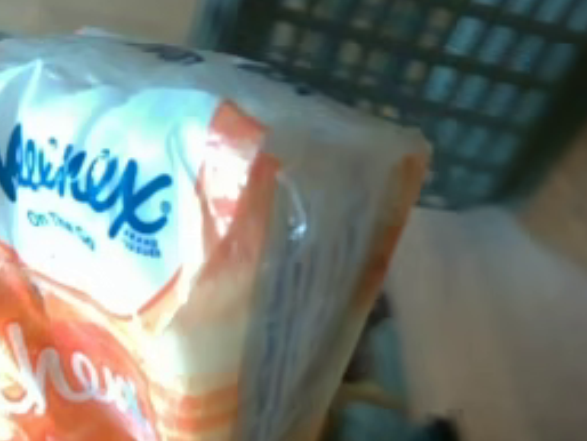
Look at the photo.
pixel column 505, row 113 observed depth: 21.2in
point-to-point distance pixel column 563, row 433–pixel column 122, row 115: 18.7in
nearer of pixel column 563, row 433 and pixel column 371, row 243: pixel column 371, row 243
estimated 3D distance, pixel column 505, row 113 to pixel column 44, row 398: 19.2in
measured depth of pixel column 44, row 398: 3.8in
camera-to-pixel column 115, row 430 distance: 3.8in
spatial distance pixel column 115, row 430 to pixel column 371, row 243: 1.6in
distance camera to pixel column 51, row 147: 3.2in
